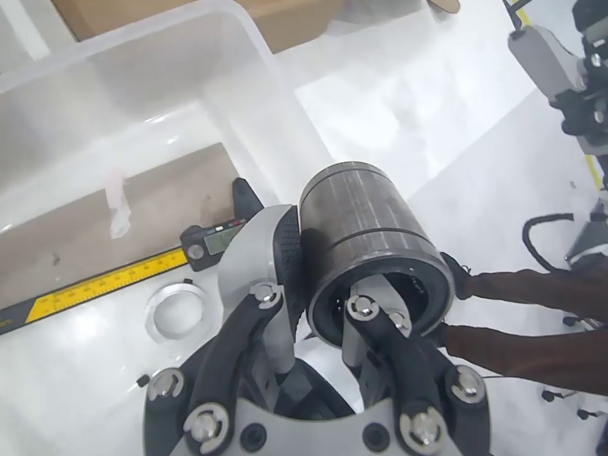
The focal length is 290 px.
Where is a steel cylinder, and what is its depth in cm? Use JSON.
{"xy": [369, 249], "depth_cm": 9.9}
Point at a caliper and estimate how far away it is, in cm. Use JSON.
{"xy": [82, 286], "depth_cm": 20.1}
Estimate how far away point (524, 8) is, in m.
1.867
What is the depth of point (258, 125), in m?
0.273
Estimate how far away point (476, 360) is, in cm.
104.3
